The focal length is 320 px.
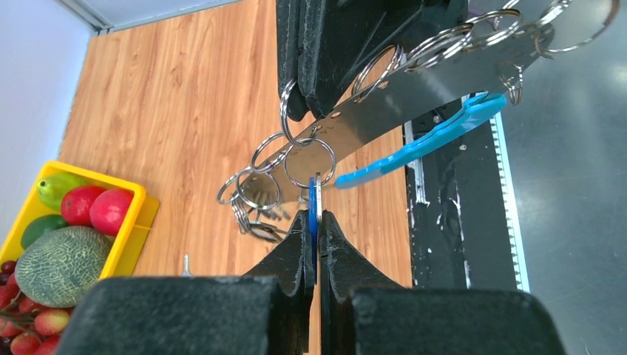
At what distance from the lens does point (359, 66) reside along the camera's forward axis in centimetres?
12.1

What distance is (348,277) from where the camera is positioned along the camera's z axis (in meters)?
0.079

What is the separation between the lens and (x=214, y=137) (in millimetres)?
567

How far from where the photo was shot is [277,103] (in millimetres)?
551

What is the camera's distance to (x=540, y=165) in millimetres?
405

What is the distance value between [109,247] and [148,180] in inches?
5.28

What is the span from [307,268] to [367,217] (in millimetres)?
373

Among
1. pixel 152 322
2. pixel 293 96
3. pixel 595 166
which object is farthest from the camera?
pixel 595 166

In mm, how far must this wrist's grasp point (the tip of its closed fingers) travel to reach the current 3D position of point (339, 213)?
318

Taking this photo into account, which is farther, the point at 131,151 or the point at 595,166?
the point at 131,151

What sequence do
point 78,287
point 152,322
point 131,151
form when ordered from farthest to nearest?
point 131,151, point 78,287, point 152,322

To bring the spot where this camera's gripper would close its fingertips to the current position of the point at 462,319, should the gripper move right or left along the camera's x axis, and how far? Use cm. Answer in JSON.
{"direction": "right", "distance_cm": 1.6}

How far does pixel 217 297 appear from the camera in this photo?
0.107 ft

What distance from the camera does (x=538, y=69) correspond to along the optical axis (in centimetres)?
43.8

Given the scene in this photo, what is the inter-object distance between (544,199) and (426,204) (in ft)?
0.458

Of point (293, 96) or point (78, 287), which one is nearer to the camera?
point (293, 96)

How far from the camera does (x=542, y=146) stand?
41.0 centimetres

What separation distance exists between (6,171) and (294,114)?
0.768 metres

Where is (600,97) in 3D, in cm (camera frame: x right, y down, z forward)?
(36.2, -10.8, 40.8)

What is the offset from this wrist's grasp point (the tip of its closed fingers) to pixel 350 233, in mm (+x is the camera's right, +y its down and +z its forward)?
(45, 57, 303)

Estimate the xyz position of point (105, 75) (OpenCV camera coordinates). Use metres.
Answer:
(-0.477, -0.234, 0.704)

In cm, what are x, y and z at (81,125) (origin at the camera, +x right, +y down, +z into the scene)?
(-51.0, -11.9, 67.8)

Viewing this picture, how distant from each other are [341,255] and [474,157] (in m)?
0.395

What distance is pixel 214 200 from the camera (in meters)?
0.530

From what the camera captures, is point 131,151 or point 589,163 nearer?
point 589,163

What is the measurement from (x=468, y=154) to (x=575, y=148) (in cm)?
12.5

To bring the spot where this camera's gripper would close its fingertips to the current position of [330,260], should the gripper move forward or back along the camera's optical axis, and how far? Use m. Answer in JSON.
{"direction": "back", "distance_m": 0.058}
